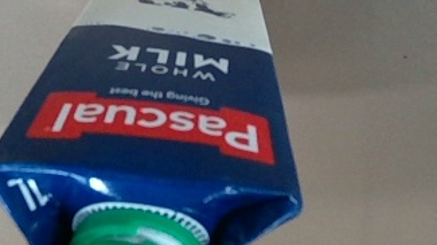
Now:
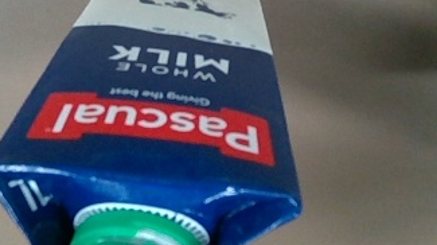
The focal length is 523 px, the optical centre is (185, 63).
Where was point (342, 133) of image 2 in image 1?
out of view
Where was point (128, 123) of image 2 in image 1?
moved
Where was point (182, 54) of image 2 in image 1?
moved
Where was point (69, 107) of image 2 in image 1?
moved
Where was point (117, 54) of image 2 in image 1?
moved
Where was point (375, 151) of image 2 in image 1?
out of view
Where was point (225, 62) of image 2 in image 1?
moved
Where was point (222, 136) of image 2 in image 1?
moved
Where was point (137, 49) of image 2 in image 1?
moved
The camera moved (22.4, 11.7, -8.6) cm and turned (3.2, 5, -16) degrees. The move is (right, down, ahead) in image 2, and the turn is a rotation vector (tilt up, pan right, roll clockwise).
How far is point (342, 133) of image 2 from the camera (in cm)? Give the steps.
Same point in image 1: out of view, so can't triangulate
Estimated depth ≈ 44.3 cm
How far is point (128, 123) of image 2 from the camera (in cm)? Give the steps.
Same point in image 1: it moved, so can't triangulate
Estimated depth ≈ 12.4 cm
